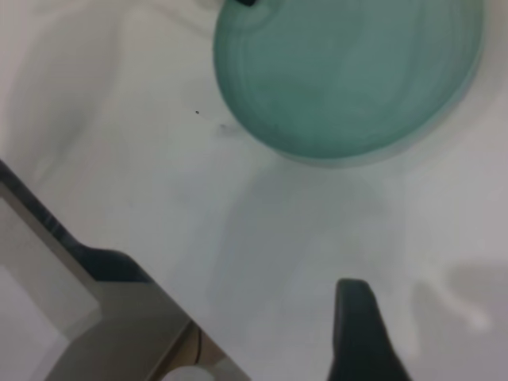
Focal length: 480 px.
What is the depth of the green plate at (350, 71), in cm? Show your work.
Physical size: about 18.7 cm
Opposite edges: (217, 83), (470, 83)
Size in pixels = 470 - 217 = 253 px
Distance from the camera = focal length * physical size / size in pixels = 480 * 18.7 / 253 = 35.5 cm
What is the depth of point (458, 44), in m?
0.343
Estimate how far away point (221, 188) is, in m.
0.400
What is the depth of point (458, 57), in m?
0.341
